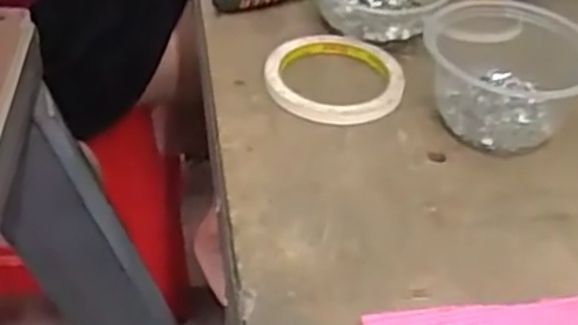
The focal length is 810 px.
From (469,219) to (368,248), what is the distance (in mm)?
71

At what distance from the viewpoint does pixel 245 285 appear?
0.434 m

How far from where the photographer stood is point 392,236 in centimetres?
46.8

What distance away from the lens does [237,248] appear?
17.97 inches

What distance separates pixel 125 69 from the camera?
3.068 ft

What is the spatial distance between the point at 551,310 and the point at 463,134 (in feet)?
0.501

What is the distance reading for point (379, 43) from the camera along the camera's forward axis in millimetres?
608

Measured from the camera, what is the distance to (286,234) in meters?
0.466

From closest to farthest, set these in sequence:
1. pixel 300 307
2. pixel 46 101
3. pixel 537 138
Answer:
pixel 300 307, pixel 537 138, pixel 46 101

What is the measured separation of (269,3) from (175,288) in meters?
0.744

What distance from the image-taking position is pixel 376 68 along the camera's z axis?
0.592m

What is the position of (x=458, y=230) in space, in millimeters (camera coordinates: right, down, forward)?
(101, 41, 477)

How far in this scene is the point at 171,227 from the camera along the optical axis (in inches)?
52.19

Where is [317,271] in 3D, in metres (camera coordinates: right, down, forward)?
(0.016, 0.060, 0.444)

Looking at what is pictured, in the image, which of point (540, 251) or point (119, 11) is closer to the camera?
point (540, 251)

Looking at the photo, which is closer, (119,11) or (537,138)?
(537,138)

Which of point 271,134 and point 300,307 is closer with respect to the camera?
point 300,307

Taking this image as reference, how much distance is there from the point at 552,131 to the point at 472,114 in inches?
2.15

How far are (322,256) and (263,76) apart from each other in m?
0.166

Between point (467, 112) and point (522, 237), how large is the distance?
4.16 inches

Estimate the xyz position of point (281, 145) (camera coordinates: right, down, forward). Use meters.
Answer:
(-0.004, -0.011, 0.526)

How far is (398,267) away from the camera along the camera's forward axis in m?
0.451

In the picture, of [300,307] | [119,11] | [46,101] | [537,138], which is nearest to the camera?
[300,307]
